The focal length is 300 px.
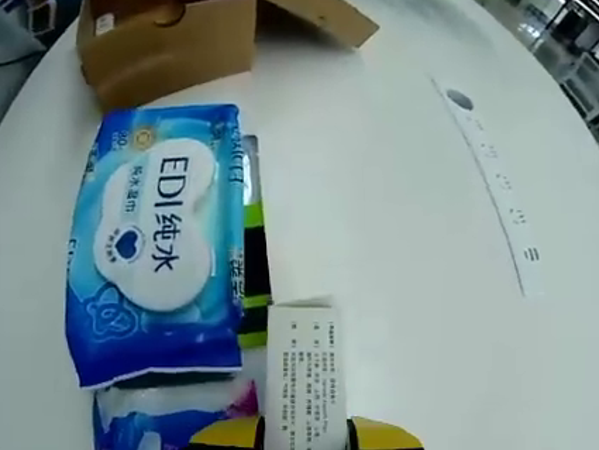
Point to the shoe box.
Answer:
(169,23)

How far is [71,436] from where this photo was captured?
0.375 ft

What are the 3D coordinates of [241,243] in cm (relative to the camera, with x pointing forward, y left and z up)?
(15.6, 3.1, -0.9)

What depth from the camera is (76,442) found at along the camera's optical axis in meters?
0.11

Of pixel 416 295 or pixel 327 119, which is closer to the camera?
pixel 416 295

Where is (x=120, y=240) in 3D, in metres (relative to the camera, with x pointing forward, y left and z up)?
(0.146, 0.100, -0.005)

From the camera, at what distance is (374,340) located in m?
0.18

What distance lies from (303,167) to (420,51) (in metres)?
0.32

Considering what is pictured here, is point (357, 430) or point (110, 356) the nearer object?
point (357, 430)

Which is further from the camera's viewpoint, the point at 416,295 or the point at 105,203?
the point at 416,295

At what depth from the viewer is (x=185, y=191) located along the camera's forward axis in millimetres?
165

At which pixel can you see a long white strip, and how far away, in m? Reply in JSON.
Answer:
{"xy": [493, 185], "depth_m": 0.265}

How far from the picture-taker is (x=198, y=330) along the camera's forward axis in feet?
0.43

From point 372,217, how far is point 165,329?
0.16 metres

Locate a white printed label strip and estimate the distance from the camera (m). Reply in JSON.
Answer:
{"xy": [303, 397], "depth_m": 0.082}

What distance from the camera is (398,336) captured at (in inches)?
7.11

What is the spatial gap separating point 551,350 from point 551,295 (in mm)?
58

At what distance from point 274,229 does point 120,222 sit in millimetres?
100

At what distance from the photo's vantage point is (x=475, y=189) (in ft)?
0.84

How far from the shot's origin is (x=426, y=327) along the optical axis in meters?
0.19
